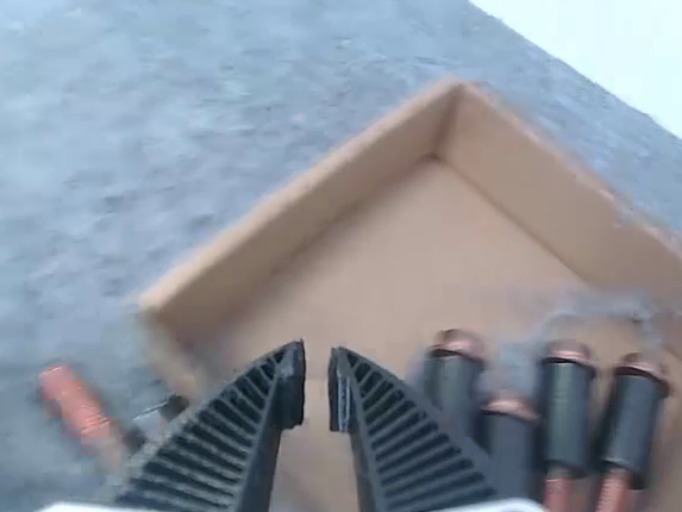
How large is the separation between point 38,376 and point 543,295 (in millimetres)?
181

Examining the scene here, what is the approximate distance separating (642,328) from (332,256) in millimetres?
126

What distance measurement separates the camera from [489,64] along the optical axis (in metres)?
0.282

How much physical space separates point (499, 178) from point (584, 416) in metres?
0.100

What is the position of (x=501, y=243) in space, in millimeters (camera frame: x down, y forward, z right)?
(-5, 225, 68)

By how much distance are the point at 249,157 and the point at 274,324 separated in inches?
2.90

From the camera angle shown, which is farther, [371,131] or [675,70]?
[675,70]

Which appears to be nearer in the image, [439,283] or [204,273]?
[204,273]

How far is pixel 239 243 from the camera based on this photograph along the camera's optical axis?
15.6 centimetres

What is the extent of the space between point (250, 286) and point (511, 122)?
0.118 metres

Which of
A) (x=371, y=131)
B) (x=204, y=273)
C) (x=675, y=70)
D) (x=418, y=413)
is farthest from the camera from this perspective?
(x=675, y=70)

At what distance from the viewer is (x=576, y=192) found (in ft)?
0.675

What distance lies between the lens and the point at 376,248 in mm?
211

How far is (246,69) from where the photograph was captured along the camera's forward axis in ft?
0.799

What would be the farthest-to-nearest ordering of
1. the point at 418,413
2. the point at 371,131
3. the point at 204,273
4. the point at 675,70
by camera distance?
the point at 675,70 > the point at 371,131 > the point at 204,273 > the point at 418,413

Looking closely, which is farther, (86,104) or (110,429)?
(86,104)

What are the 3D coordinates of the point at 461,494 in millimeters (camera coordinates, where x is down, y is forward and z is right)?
(36, 80, 18)

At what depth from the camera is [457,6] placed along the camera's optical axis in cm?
30.0

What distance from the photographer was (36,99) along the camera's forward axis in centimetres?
21.2

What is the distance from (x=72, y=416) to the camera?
16.1cm

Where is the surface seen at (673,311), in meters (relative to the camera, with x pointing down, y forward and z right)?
(0.021, 0.202, 0.127)

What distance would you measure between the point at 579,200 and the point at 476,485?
15.6 cm

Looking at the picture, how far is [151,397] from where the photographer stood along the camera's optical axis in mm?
169
